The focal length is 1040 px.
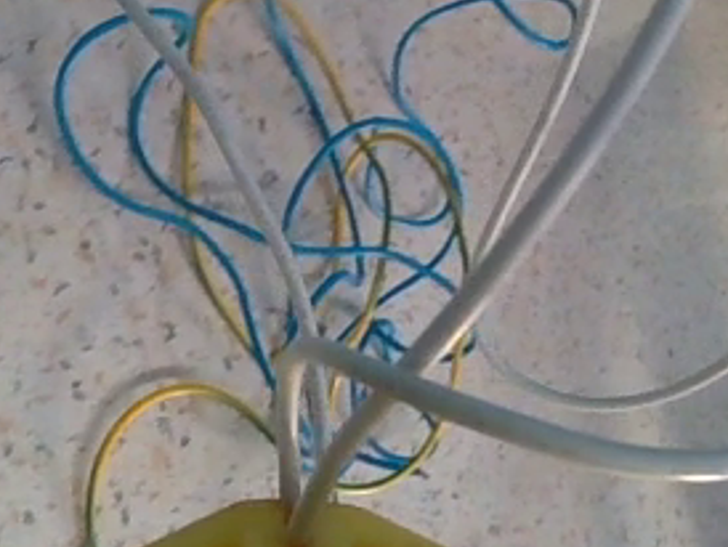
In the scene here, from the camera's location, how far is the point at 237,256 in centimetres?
21.5

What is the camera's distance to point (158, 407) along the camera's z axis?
196mm

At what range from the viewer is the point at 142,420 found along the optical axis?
0.631 ft

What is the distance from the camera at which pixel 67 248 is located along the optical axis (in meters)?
0.181

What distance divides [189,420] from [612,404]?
0.611 feet

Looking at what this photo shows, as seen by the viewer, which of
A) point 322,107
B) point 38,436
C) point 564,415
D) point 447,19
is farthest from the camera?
point 564,415

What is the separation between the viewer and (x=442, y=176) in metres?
0.278

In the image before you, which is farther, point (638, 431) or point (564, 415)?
point (638, 431)

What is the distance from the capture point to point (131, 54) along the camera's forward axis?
0.196 meters

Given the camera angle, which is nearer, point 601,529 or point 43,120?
point 43,120

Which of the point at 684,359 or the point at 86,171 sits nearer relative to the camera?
the point at 86,171

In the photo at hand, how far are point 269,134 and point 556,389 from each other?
141mm

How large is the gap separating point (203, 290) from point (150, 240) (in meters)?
0.017

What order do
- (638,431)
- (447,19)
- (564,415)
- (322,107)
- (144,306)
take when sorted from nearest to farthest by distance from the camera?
1. (144,306)
2. (322,107)
3. (447,19)
4. (564,415)
5. (638,431)

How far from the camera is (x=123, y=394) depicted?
189 millimetres

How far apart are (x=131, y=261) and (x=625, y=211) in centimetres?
23.0

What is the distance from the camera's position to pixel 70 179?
7.18 inches

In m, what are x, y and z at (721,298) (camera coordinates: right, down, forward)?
(0.149, 0.010, 0.449)

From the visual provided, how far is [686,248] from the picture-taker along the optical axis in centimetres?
42.1

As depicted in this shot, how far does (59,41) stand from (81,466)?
76 millimetres

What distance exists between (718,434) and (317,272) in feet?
0.837

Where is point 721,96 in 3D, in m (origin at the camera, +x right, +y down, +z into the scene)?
(0.159, -0.080, 0.471)

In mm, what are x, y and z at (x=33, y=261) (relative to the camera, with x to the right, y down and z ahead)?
(-57, -2, 175)
